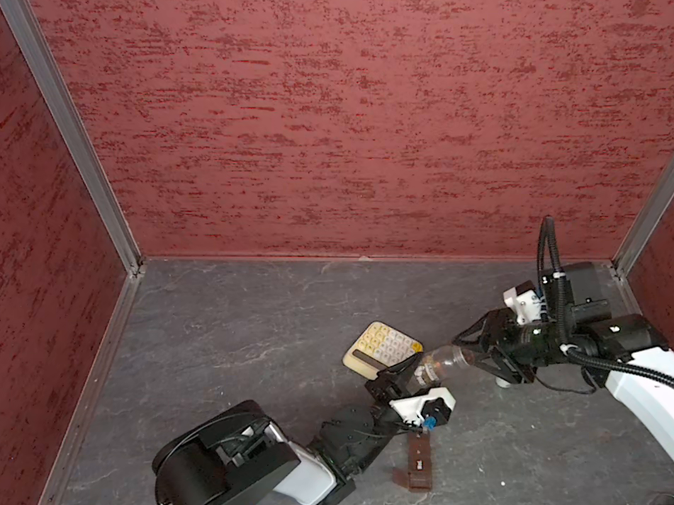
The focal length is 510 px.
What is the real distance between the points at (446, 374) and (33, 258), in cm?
73.8
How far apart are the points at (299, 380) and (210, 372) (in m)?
0.18
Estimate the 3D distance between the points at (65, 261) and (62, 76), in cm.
33.9
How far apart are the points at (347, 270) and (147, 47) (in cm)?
60.5
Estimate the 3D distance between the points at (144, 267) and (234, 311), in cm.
29.4
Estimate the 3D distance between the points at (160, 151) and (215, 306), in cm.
34.4
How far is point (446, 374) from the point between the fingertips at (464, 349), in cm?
4.8
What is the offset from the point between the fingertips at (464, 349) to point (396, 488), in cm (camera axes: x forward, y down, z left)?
8.8, 24.7, 9.9
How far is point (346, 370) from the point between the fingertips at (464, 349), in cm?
31.4
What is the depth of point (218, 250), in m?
1.26
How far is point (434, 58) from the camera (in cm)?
88.4
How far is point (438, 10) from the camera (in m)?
0.82
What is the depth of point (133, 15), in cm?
84.4
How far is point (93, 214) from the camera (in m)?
1.11
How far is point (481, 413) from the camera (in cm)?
98.4
